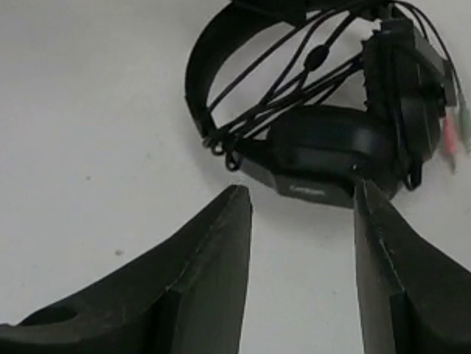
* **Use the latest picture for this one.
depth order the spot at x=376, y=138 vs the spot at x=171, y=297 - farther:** The spot at x=376, y=138.
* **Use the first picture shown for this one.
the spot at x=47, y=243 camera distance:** 18.8 in.
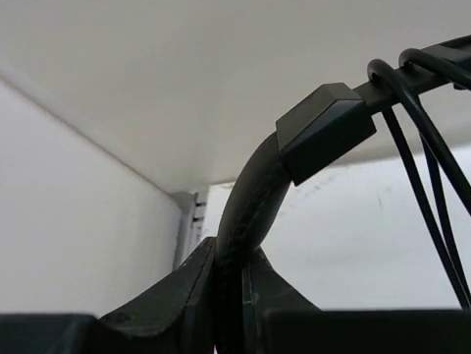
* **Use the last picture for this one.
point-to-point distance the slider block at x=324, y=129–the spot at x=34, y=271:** 20.0 in.
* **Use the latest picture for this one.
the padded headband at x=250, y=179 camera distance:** 4.4 in.
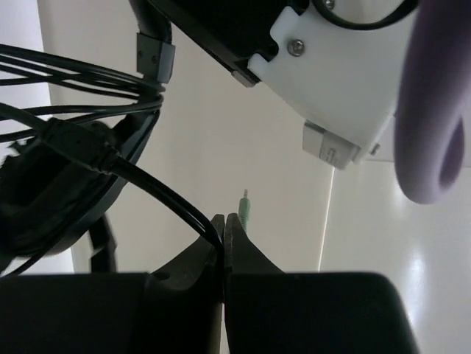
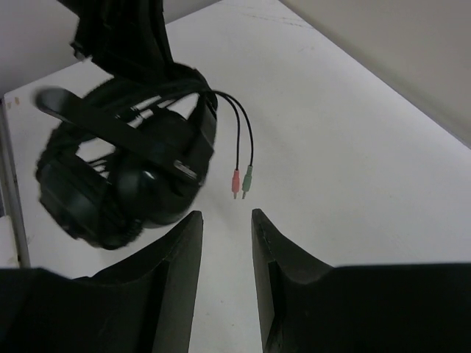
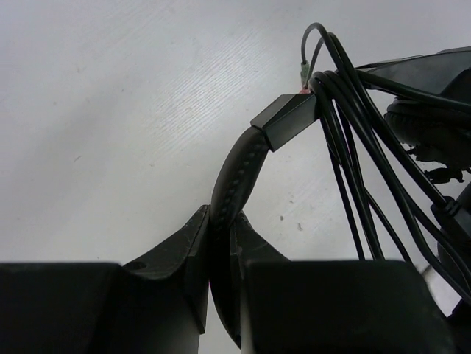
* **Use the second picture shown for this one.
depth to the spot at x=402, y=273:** 17.4 in.
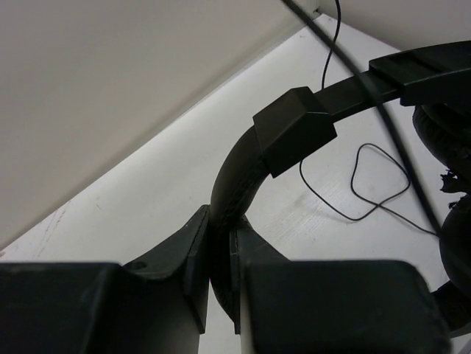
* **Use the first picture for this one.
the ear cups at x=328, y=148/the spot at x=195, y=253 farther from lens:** The ear cups at x=328, y=148.
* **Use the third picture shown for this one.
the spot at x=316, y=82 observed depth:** 4.2 in.
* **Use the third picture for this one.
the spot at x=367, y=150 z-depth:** 4.5 in.
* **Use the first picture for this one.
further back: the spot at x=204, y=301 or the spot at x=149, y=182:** The spot at x=149, y=182.
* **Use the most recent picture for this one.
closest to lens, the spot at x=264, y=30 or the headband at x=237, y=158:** The headband at x=237, y=158.
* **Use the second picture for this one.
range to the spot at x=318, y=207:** 21.4 in.
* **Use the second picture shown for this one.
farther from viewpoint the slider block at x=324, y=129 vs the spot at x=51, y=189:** The spot at x=51, y=189.
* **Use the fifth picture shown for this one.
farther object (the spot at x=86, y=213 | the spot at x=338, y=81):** The spot at x=86, y=213.
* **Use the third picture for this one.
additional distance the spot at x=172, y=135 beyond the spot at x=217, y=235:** 17.8 in.
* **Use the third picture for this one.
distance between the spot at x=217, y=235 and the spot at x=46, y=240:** 4.6 in.
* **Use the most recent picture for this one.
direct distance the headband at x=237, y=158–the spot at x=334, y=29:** 32.9 in.
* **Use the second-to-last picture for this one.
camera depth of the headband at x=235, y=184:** 4.5 in.
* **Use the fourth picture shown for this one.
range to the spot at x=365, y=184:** 17.7 in.
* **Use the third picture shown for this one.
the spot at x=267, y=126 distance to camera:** 21.0 in.
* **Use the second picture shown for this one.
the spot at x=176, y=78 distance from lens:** 18.1 in.
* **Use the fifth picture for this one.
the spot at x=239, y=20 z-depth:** 13.5 in.
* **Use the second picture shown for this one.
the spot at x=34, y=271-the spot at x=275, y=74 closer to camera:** The spot at x=275, y=74.
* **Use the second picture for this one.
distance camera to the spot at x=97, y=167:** 24.5 in.
